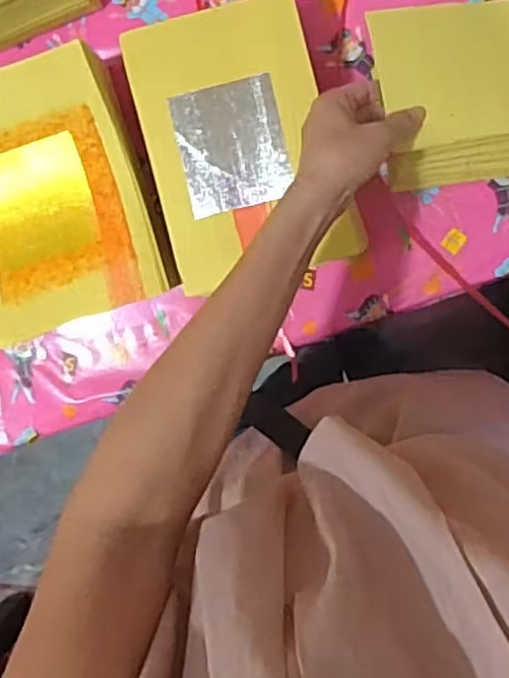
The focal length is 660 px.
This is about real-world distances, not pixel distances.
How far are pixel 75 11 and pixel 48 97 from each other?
4.50 inches

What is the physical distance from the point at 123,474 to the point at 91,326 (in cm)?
33.4

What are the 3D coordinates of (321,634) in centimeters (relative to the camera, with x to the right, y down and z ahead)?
(2.4, 10.2, 26.1)

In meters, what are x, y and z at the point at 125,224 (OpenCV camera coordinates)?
(-0.109, -0.099, 0.550)

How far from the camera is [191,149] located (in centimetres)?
53.8

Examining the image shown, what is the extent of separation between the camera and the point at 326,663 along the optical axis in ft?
0.821

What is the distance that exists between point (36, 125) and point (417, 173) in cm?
33.1

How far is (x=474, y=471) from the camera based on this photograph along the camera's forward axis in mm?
348

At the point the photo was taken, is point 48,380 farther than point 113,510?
Yes

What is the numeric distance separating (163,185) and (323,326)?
0.204 meters

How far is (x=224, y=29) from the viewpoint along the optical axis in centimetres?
51.4

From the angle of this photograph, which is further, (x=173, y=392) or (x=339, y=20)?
(x=339, y=20)

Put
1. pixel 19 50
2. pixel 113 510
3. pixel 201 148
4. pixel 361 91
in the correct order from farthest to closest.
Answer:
pixel 19 50
pixel 201 148
pixel 361 91
pixel 113 510

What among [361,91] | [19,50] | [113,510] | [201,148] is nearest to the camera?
[113,510]

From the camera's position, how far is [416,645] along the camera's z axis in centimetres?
26.5

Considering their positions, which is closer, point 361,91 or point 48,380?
point 361,91

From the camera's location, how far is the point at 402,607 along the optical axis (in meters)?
0.283

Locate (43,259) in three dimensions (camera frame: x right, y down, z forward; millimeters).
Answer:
(-179, -71, 557)

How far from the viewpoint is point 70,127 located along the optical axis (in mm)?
536

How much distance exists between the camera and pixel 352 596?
28.4cm

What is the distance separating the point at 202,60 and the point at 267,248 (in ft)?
0.730

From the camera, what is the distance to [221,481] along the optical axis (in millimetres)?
530

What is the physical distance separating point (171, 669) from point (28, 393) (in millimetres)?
428
